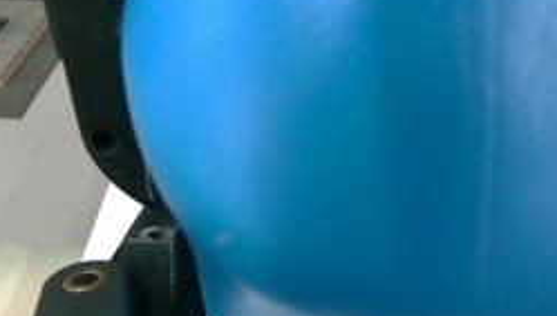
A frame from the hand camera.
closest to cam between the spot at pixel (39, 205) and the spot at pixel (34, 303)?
The spot at pixel (34, 303).

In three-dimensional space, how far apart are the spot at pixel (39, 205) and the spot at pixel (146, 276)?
1180 millimeters.

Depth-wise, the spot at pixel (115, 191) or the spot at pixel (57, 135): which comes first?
The spot at pixel (115, 191).

